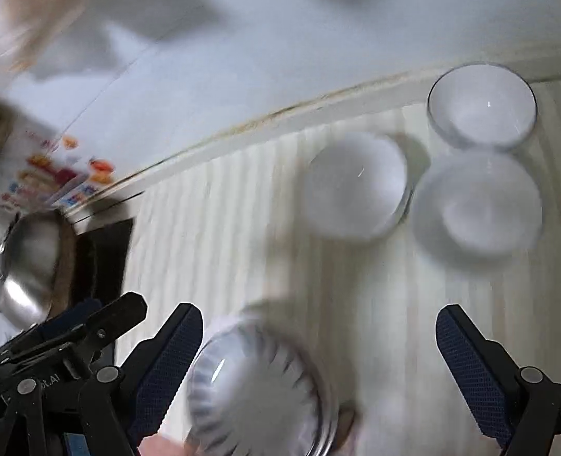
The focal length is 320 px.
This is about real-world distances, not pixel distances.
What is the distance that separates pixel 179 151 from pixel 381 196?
1.123ft

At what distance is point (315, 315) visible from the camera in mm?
353

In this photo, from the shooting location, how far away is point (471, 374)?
73 millimetres

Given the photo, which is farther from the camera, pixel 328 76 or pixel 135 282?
pixel 135 282

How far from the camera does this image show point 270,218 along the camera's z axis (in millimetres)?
430

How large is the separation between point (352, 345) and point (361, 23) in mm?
329

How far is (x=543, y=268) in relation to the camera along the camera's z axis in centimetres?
22.7

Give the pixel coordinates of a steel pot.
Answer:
(28,266)

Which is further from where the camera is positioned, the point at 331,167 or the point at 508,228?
the point at 331,167

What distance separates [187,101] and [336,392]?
0.396 metres

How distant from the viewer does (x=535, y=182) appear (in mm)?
250

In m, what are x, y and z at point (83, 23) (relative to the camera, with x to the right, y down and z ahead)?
(-0.223, -0.215, 0.248)

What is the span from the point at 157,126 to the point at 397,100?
0.343 meters

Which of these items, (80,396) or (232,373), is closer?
(80,396)

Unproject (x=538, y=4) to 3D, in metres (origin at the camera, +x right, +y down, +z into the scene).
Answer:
(0.241, -0.219, 0.176)

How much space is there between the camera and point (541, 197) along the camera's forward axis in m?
0.244

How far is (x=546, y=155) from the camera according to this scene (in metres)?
0.247

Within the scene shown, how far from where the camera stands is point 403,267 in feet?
1.022
